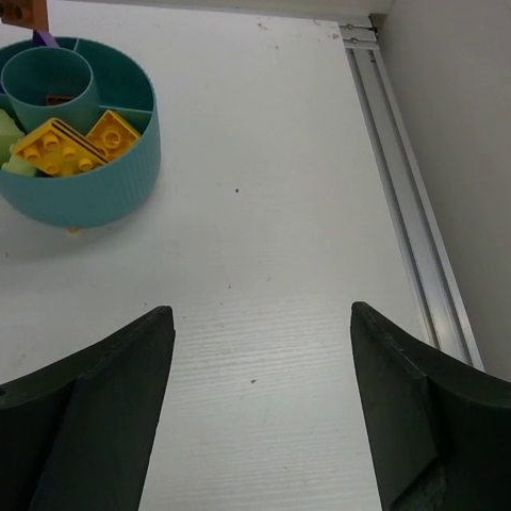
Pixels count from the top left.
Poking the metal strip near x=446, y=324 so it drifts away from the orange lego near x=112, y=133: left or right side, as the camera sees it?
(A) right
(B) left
(B) left
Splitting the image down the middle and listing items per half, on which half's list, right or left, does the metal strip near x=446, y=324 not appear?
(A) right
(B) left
(B) left
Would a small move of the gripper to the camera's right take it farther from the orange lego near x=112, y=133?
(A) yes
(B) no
(A) yes
